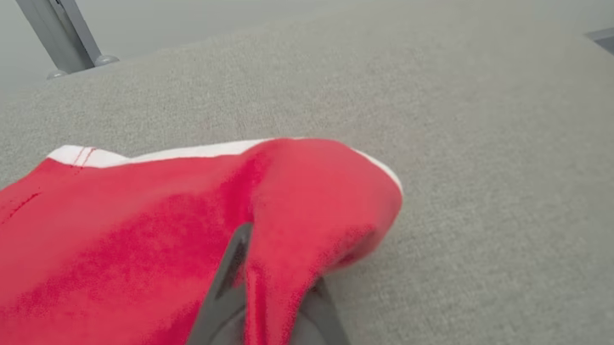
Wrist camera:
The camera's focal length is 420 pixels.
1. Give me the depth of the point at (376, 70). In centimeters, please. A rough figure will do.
~27 cm
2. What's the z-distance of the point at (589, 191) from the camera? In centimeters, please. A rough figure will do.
~19 cm
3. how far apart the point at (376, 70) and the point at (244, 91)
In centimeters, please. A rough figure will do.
~8 cm
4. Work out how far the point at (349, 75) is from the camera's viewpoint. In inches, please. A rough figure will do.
~10 in
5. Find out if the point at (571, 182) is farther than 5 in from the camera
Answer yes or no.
yes
